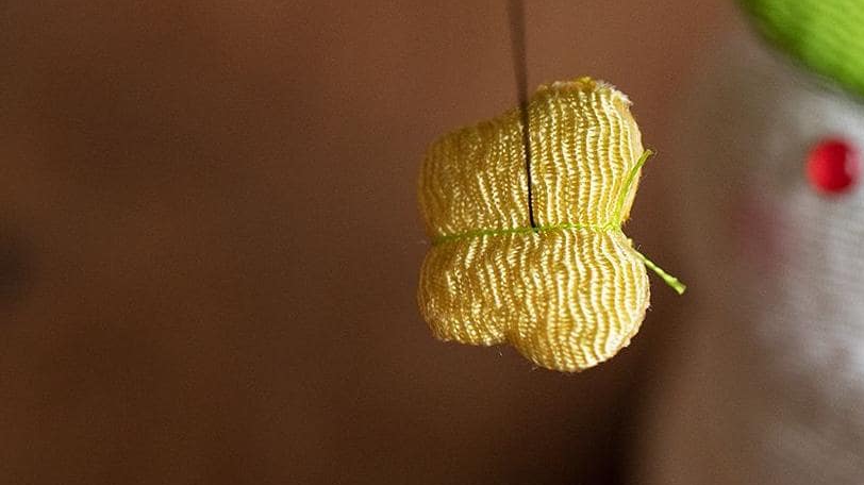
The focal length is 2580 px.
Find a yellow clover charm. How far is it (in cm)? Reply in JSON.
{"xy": [546, 254], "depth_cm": 16.7}
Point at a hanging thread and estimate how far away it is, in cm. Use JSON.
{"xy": [521, 85], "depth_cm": 16.3}
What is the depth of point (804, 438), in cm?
19.9
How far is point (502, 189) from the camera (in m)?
0.169
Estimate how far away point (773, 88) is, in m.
0.190
